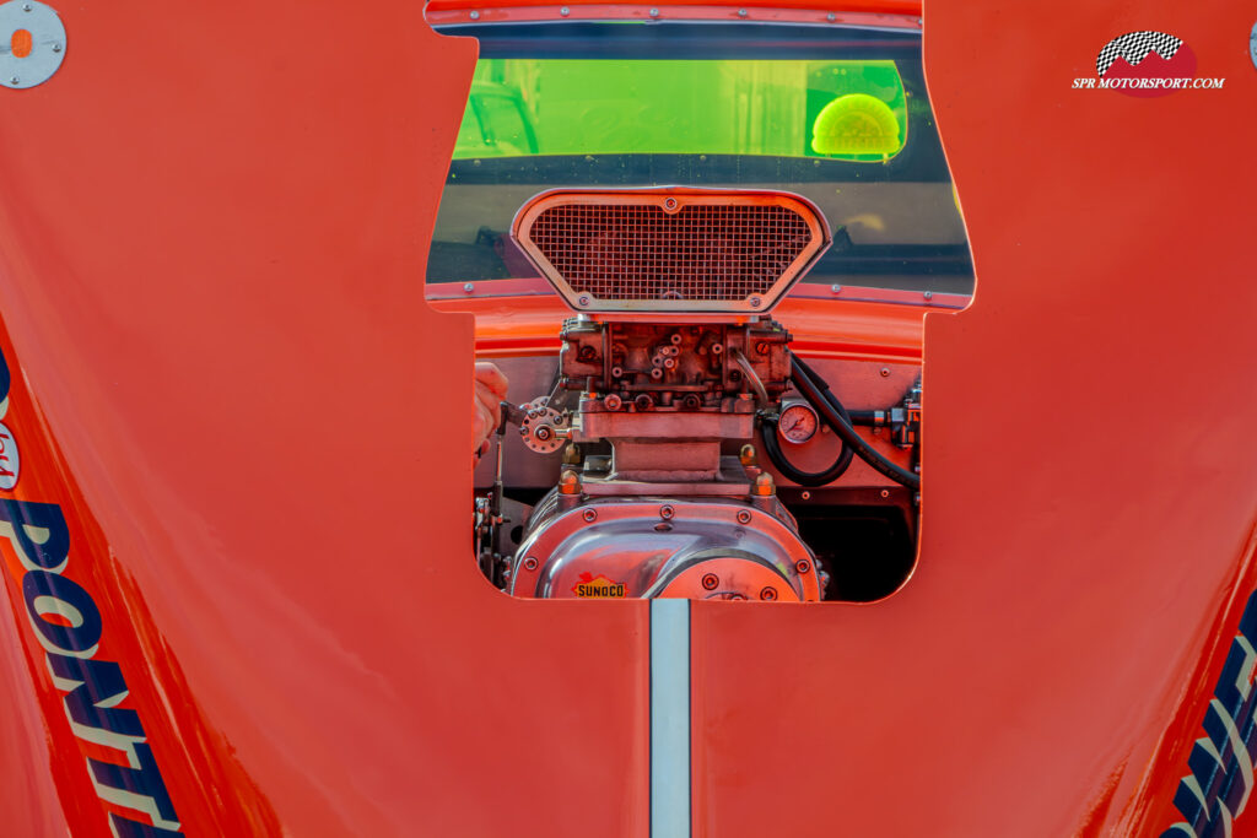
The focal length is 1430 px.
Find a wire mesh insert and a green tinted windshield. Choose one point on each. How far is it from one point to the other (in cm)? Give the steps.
Wire mesh insert: at (669, 249), depth ≈ 126.0 cm
Green tinted windshield: at (684, 107), depth ≈ 174.8 cm
Difference across the image ≈ 23.4 cm
Depth difference = 174.8 - 126.0 = 48.8 cm
Total distance = sqrt(difference across the image^2 + depth difference^2) = sqrt(23.4^2 + 48.8^2) = 54.1 cm
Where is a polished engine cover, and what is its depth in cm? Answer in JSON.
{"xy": [664, 552], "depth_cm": 130.8}
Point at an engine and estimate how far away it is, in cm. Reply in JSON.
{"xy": [663, 396], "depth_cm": 134.1}
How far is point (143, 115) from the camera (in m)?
1.06
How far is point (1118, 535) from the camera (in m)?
1.05
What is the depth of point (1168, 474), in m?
1.05
